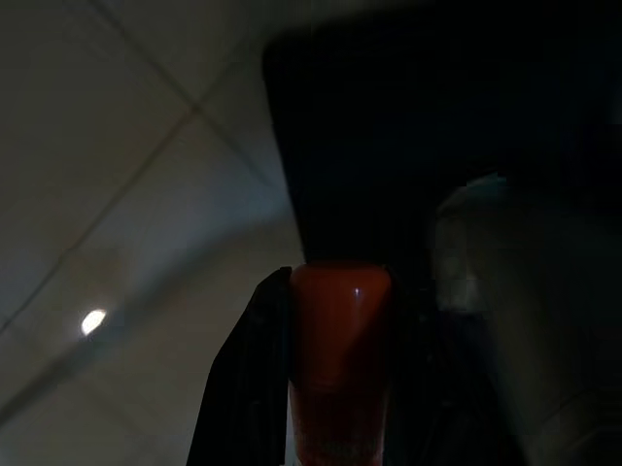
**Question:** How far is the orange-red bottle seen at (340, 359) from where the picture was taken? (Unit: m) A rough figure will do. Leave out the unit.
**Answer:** 0.09

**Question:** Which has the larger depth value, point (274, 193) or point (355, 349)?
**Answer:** point (274, 193)

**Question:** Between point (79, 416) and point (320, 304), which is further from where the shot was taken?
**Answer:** point (79, 416)

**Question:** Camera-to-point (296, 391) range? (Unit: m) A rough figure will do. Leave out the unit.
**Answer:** 0.10

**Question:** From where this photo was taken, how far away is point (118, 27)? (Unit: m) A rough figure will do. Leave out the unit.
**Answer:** 0.63

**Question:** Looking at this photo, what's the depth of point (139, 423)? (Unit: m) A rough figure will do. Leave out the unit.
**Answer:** 0.82

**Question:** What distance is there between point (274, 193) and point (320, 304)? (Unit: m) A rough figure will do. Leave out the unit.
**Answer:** 0.56

